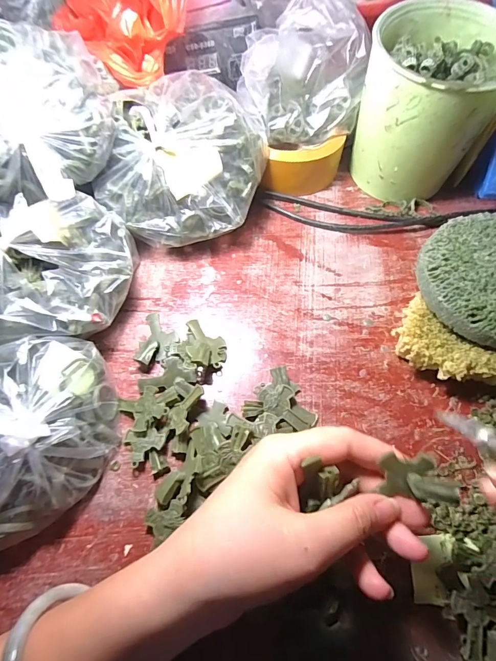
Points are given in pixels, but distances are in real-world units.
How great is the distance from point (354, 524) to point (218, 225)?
0.786 ft

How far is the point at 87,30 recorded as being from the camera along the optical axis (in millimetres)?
357

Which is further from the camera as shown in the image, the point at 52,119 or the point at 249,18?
the point at 249,18

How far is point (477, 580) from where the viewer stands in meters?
0.227

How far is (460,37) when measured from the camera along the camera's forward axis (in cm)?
31.5

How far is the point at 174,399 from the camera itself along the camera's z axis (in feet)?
0.900

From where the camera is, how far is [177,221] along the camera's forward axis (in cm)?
31.1

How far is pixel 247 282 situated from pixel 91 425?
0.555 ft

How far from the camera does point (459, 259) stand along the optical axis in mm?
264

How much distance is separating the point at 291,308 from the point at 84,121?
0.204 meters

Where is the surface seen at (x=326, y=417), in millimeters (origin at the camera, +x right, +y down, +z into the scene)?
(59, 65, 280)

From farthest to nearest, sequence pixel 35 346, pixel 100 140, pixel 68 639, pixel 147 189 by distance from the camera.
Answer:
pixel 147 189
pixel 100 140
pixel 35 346
pixel 68 639

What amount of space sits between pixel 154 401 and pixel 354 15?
357mm

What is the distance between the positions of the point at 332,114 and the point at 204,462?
30.9cm

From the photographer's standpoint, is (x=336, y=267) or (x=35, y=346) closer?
(x=35, y=346)

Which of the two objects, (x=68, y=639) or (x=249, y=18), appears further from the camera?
(x=249, y=18)

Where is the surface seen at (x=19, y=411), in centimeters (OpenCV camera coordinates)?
(-13.5, 4.8, 22.1)

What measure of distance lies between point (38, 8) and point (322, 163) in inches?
12.94

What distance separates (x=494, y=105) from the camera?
280 millimetres

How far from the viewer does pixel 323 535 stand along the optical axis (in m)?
0.170

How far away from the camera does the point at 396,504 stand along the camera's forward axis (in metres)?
0.201

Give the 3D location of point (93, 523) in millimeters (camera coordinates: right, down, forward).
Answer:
(-103, 129, 250)

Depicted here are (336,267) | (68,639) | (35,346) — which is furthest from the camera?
(336,267)
